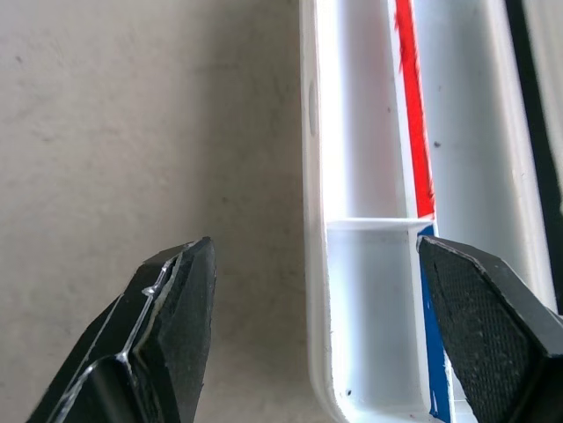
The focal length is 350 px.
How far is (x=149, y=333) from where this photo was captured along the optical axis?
6.0cm

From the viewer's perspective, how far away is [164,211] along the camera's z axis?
0.134 metres

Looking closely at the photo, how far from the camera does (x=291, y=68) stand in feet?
0.491

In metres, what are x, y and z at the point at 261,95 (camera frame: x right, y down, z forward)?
(-0.006, -0.049, 0.147)

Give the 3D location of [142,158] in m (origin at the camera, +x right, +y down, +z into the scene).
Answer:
(-0.054, -0.021, 0.139)

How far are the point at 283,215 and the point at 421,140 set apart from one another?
5.8cm

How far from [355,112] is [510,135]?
0.059 m

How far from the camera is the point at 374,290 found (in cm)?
12.9

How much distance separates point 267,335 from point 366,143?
3.25 inches

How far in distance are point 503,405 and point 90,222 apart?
137 mm

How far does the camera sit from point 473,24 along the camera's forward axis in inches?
5.66

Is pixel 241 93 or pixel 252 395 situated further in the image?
pixel 241 93

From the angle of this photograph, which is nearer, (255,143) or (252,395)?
(252,395)

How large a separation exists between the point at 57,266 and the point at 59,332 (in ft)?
0.078

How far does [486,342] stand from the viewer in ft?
0.236

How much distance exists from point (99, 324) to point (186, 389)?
0.023 meters

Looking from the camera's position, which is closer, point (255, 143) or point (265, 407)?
point (265, 407)

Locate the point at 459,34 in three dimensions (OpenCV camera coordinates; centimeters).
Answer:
(7.8, -7.5, 14.4)

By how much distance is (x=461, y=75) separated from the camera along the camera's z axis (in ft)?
0.460

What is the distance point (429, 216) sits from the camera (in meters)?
0.120

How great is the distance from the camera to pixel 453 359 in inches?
3.22
